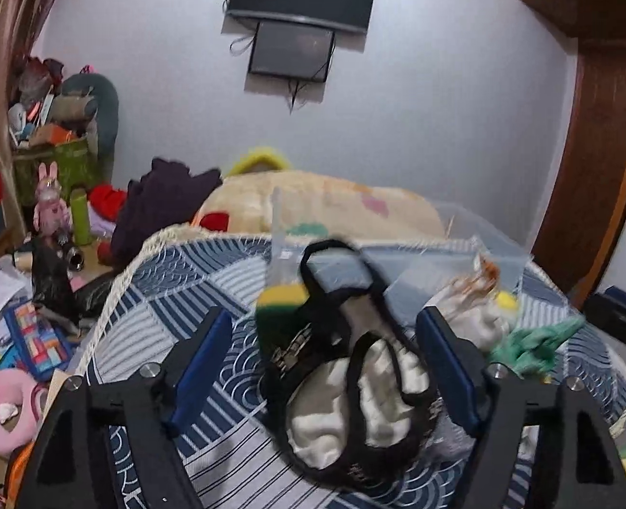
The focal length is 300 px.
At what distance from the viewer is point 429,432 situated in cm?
13.1

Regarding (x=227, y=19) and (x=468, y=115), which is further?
(x=468, y=115)

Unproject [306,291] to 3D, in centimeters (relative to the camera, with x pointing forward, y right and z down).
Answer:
(14.1, -0.3, 1.7)

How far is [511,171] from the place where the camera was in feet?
5.529

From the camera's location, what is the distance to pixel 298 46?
117.5cm

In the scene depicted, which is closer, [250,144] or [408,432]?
[408,432]

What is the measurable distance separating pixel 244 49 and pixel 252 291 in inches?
57.06

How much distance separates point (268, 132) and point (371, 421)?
59.69 inches

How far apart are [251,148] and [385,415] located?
5.002 feet

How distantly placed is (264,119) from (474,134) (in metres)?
1.276

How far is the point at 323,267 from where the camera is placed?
0.207 m

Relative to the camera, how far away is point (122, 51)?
108.0 centimetres

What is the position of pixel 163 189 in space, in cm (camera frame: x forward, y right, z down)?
(66.9, -38.0, -15.9)

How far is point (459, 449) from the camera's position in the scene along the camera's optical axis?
131 millimetres

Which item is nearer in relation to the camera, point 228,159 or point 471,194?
point 228,159

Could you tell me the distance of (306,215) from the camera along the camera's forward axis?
70.6cm

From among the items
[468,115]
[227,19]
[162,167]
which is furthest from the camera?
[468,115]

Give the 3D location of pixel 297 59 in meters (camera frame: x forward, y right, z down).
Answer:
(1.211, -0.086, -0.940)

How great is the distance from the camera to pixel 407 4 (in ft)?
3.710

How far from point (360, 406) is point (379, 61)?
64.37 inches

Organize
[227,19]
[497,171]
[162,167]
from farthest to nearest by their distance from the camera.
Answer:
[497,171], [227,19], [162,167]

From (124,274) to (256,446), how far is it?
0.247 meters

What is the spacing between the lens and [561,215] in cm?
161.5
